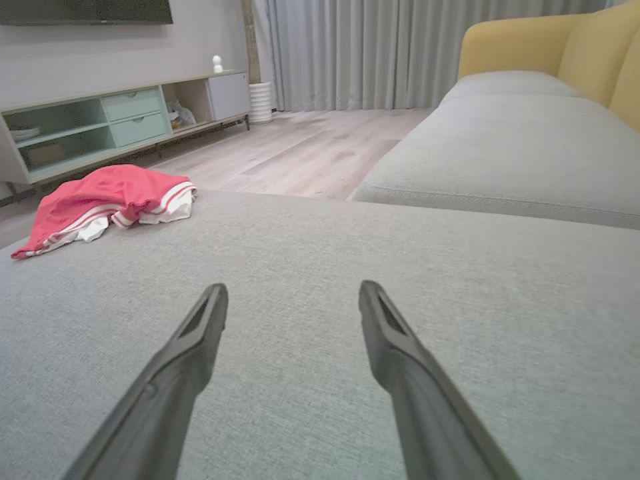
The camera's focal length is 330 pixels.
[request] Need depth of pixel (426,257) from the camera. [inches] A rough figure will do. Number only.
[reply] 12
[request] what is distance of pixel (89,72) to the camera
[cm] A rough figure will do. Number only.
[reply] 206
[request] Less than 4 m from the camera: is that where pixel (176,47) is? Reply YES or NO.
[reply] YES.
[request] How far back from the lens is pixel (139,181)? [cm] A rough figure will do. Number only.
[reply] 45
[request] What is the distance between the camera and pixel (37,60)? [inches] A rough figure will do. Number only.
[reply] 70
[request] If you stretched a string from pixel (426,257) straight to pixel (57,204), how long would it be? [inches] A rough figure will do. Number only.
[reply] 18
